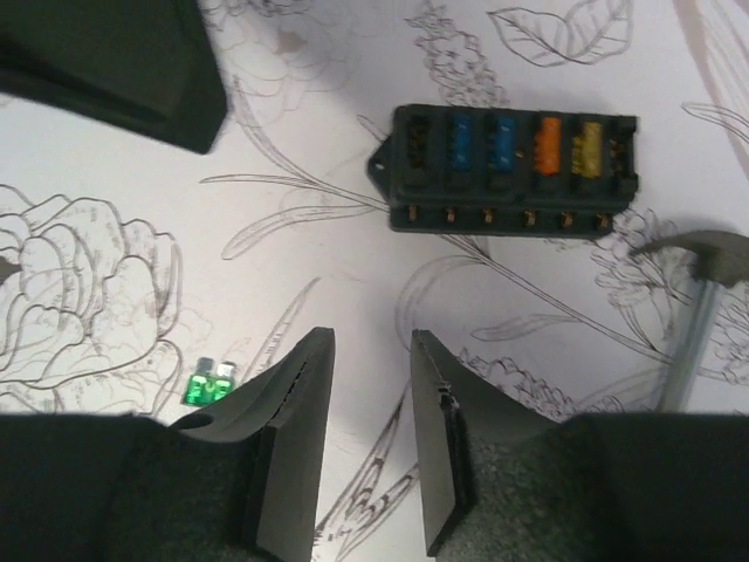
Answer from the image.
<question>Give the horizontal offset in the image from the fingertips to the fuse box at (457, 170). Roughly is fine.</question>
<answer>33 mm to the right</answer>
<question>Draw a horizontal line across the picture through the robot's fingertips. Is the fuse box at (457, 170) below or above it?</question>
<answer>above</answer>
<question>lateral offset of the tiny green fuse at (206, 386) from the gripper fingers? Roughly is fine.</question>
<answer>64 mm to the left</answer>
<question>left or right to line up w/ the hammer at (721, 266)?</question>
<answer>right</answer>
